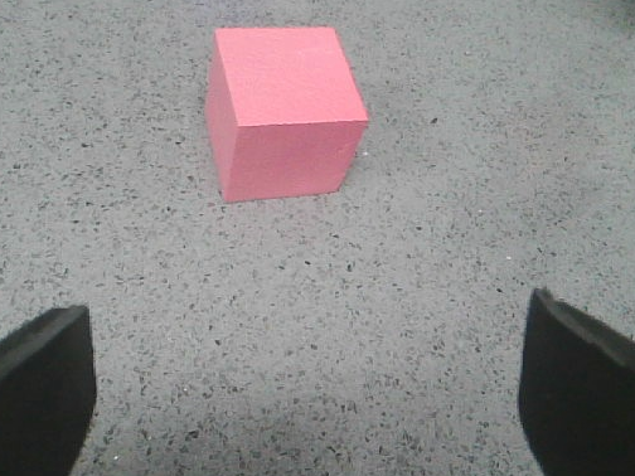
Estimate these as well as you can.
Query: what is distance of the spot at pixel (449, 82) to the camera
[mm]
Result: 380 mm
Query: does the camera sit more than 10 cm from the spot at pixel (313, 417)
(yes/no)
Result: Yes
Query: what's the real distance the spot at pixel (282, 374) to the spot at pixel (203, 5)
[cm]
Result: 23 cm
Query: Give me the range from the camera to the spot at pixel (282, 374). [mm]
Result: 263 mm
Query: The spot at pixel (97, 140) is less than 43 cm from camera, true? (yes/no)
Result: Yes
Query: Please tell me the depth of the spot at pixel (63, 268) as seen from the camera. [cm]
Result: 27 cm
